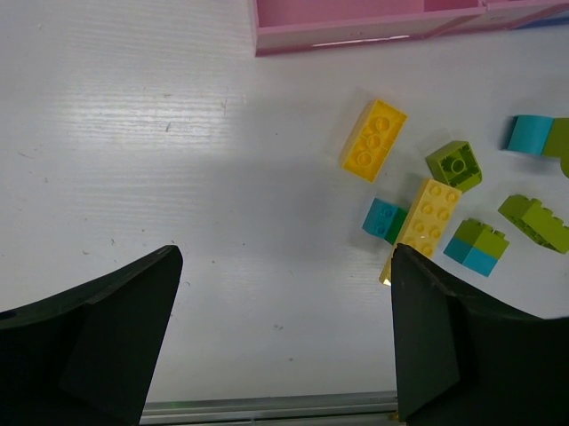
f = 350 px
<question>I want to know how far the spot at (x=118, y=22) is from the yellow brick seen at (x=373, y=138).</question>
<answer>8.6 in</answer>
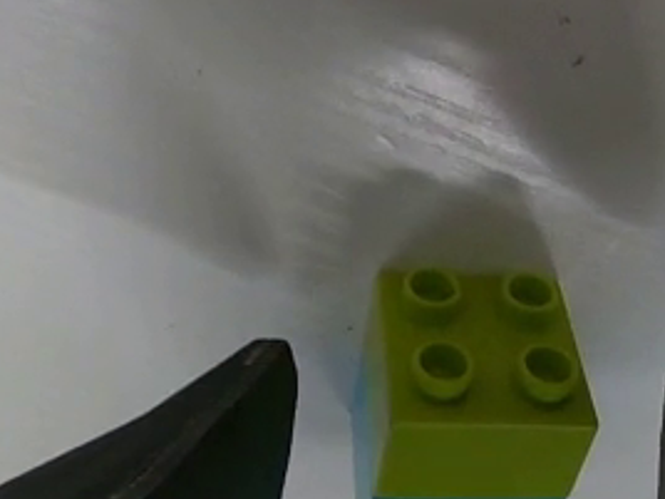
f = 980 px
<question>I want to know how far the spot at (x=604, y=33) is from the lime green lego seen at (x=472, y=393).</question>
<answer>2.2 in</answer>
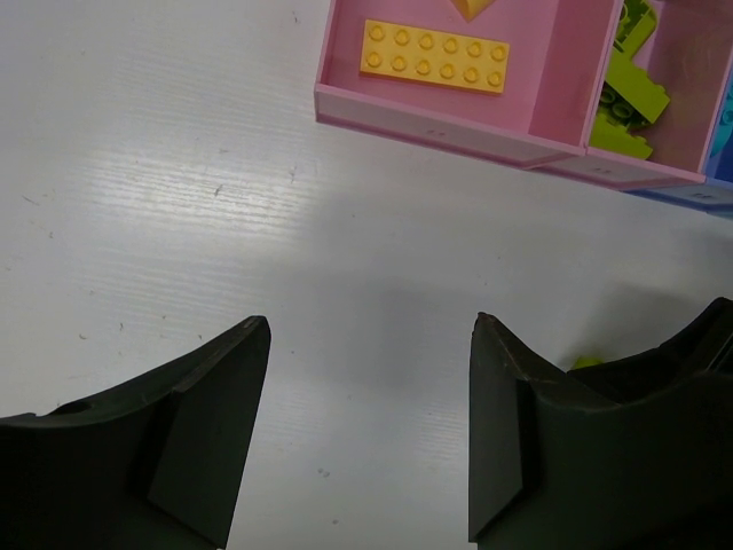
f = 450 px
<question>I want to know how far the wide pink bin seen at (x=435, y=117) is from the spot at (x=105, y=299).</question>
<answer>9.4 in</answer>
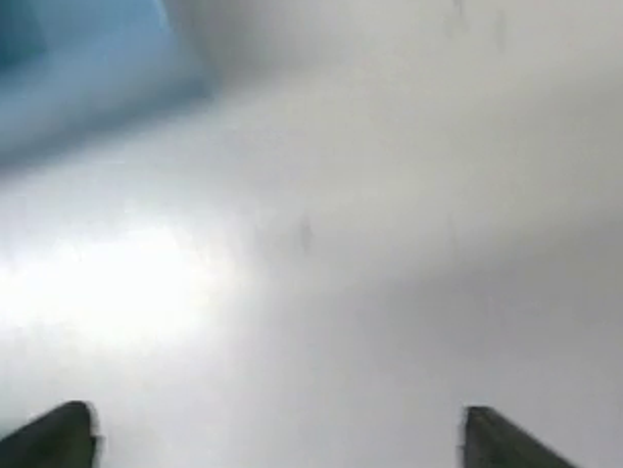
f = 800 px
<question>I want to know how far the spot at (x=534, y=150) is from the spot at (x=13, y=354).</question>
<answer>7.2 in</answer>
